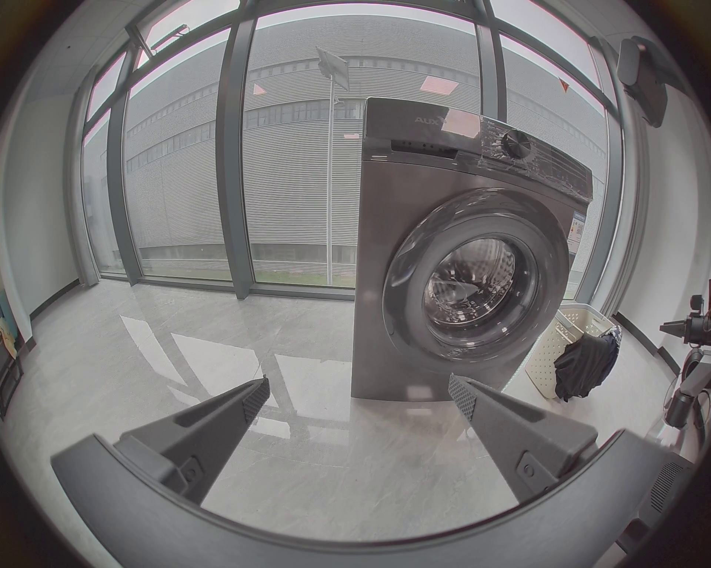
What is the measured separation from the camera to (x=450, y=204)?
1.009 feet

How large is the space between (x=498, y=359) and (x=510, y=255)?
29.0cm

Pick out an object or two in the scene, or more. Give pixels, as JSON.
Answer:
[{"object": "machine", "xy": [468, 252]}]

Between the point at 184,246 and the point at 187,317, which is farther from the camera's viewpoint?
the point at 184,246

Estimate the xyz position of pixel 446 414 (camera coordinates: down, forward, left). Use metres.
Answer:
(0.466, 0.564, -0.323)

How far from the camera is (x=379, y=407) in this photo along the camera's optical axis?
0.60 meters

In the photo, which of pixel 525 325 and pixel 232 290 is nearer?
pixel 525 325

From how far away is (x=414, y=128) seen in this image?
265mm

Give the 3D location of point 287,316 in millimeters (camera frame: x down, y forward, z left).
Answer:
(189, 1063, 386)

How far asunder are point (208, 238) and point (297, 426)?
1.31m

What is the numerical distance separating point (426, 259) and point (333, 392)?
1.912 ft

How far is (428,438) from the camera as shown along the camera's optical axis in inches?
19.34

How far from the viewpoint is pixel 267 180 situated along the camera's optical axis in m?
1.00

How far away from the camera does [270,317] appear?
1.04m

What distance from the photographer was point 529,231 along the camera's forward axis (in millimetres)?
310

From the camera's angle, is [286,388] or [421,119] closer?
[421,119]

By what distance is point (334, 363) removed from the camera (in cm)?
78.1

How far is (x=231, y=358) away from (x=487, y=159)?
1.09 m
